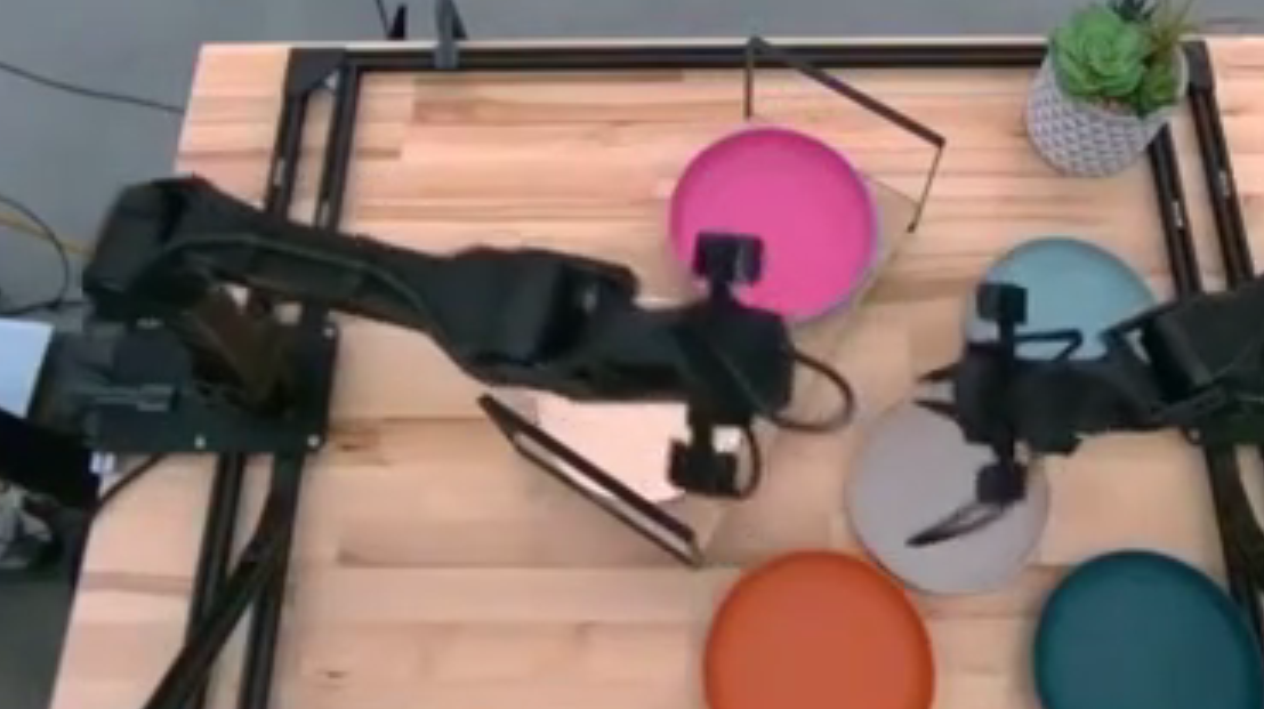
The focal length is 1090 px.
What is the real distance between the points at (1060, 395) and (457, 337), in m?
0.42
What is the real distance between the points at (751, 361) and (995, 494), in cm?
30.0
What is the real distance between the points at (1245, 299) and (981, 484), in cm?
25.4
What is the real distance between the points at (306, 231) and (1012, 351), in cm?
56.3
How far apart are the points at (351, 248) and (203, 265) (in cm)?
8.1
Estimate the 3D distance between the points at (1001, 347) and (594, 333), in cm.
41.5
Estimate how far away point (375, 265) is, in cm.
63.6
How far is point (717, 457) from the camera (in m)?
0.74
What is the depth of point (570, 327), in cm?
67.8
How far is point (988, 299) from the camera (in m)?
0.90
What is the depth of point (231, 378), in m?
0.88
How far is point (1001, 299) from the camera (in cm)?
90.1
